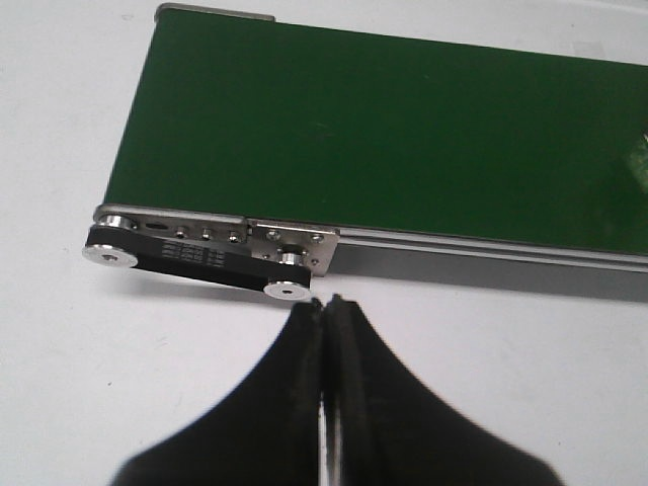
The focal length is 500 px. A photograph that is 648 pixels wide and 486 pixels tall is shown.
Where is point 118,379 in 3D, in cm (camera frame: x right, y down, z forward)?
(-12.0, 9.3, 29.2)

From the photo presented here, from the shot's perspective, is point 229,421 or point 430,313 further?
point 430,313

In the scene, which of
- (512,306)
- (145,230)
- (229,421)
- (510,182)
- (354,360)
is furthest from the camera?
(512,306)

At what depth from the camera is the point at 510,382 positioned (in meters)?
0.316

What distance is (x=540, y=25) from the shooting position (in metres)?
0.469

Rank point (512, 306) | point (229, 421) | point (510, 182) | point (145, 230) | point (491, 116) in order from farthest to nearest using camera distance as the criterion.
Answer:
1. point (512, 306)
2. point (491, 116)
3. point (510, 182)
4. point (145, 230)
5. point (229, 421)

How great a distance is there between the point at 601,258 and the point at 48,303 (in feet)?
1.085

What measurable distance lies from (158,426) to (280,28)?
0.850ft

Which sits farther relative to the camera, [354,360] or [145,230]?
[145,230]

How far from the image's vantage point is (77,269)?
0.319m

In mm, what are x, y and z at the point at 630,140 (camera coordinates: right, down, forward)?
(196, -52, 322)

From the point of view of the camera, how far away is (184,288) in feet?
1.053

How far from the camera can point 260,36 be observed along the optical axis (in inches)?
13.01

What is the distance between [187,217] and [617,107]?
286 mm

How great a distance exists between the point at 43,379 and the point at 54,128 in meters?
0.179

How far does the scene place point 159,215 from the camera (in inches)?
10.37

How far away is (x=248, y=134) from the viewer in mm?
295

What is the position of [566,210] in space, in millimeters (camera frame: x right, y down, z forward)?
(141, -6, 293)

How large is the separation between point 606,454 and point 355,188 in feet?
0.729

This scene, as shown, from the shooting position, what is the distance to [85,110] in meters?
0.373

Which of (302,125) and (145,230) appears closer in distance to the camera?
(145,230)

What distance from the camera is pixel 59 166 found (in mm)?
350

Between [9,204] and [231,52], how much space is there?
0.179 meters
